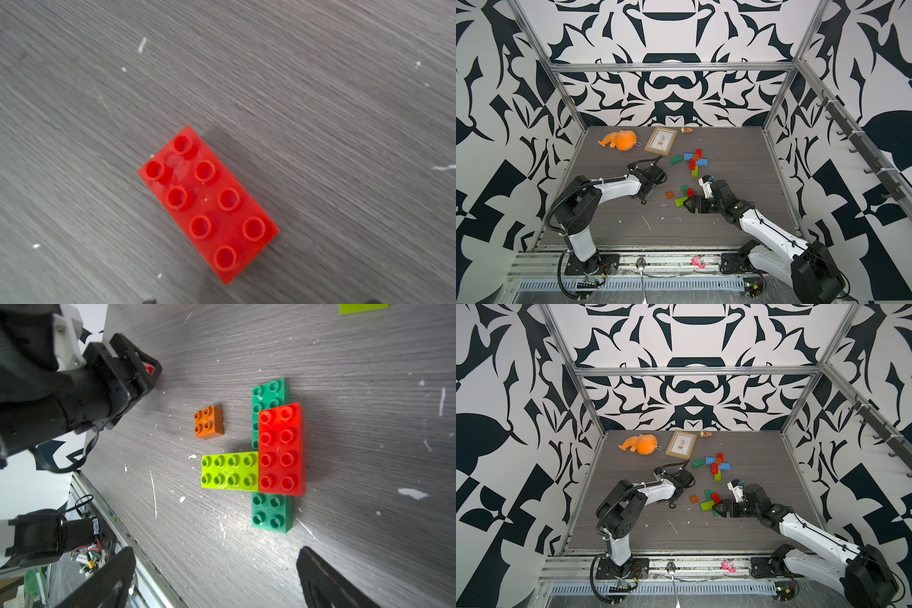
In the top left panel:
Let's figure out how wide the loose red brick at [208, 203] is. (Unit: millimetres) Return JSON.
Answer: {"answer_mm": 30}
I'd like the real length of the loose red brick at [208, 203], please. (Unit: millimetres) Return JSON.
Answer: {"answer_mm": 59}
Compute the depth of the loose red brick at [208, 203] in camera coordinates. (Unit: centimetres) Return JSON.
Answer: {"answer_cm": 10.3}
